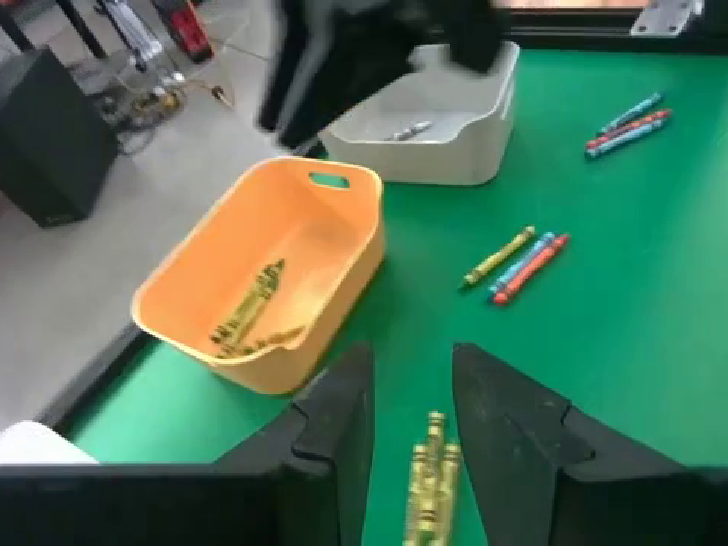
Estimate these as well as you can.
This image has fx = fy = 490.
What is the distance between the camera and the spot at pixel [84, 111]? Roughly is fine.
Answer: 2.4m
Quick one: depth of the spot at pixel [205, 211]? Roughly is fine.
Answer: 2.1m
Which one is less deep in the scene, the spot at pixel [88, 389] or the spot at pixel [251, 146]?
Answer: The spot at pixel [88, 389]
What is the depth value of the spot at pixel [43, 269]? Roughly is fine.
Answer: 2.1m
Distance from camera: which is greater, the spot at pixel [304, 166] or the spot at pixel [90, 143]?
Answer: The spot at pixel [90, 143]
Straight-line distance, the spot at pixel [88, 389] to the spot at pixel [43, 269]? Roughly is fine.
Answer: 2.0m
